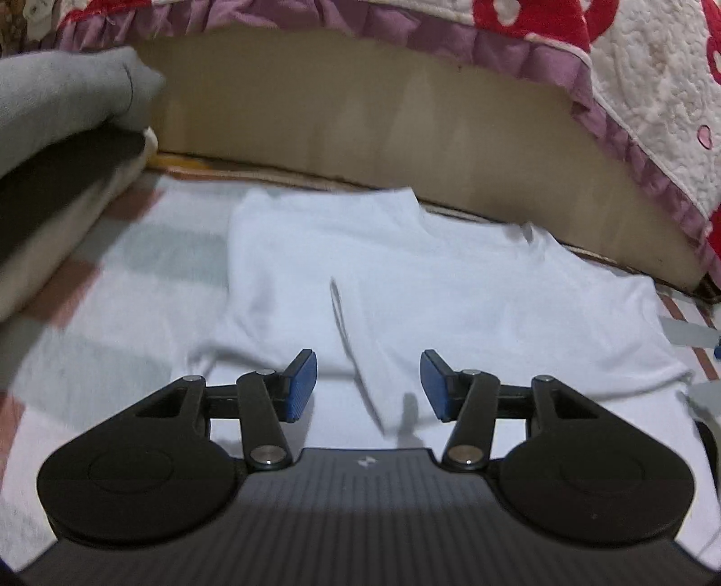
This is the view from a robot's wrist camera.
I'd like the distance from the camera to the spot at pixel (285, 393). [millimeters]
about 103 mm
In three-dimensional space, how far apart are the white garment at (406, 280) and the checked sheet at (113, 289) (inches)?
about 8.8 in
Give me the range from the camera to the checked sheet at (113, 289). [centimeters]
about 19.8 cm
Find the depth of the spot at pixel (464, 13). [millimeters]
about 257 mm
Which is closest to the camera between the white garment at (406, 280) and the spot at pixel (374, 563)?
the spot at pixel (374, 563)
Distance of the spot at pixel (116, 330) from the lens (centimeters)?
about 17.6 cm
